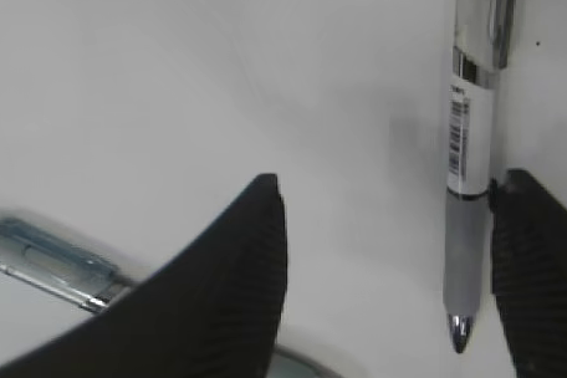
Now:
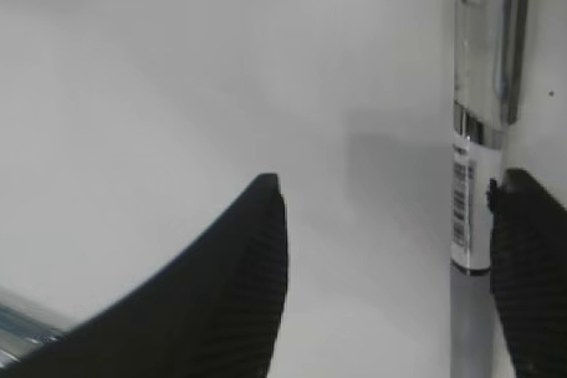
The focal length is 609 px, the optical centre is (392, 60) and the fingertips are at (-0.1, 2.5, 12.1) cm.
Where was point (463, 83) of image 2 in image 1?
[461, 30]
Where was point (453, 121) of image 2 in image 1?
[452, 64]
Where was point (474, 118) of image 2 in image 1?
[470, 61]
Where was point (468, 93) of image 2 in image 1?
[465, 39]
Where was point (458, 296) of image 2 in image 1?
[452, 220]
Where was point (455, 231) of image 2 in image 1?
[451, 162]
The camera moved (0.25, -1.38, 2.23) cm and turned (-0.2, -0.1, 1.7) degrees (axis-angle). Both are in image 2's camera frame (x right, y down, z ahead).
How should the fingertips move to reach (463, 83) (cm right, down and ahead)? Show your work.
Same point in image 1: (461, 30)
Lens distortion: small
With the camera's turn undone = (461, 30) rotated by (0.2, 0.1, -1.7) degrees = (461, 26)
Disparity in y = 26 - 83 = -57 px
Pixels from centre = 26 - 60 = -34 px
Depth = (focal length · move down - pixels from centre · move ahead) / disparity = (609 · (-1.38) - (-34) · 2.23) / (-57) = (-840.42 - (-75.82)) / (-57) = -764.6 / (-57) = 13.4 cm
Right of the camera = (x - centre x) · depth / focal length = (463 - 392) · 13.4 / 609 = 1.6 cm
Down from the camera = (y - centre y) · depth / focal length = (83 - 60) · 13.4 / 609 = 0.5 cm
Offset = (right, down, depth) - fingertips = (1.6, 0.5, 13.4) - (-0.1, 2.5, 12.1) = (1.7, -2.0, 1.3) cm
Between the fingers? no
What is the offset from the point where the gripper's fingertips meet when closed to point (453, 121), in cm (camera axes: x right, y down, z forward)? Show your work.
Same point in image 1: (452, 64)
Lens distortion: small
With the camera's turn undone = (452, 64) rotated by (0.2, 0.1, -1.7) degrees = (453, 60)
Disparity in y = 60 - 121 = -61 px
Pixels from centre = 60 - 60 = 0 px
Depth = (focal length · move down - pixels from centre · move ahead) / disparity = (609 · (-1.38) - 0 · 2.23) / (-61) = (-840.42 - 0) / (-61) = -840.42 / (-61) = 13.8 cm
Right of the camera = (x - centre x) · depth / focal length = (453 - 392) · 13.8 / 609 = 1.4 cm
Down from the camera = (y - centre y) · depth / focal length = (121 - 60) · 13.8 / 609 = 1.4 cm
Offset = (right, down, depth) - fingertips = (1.4, 1.4, 13.8) - (-0.1, 2.5, 12.1) = (1.5, -1.1, 1.7) cm
Between the fingers? no
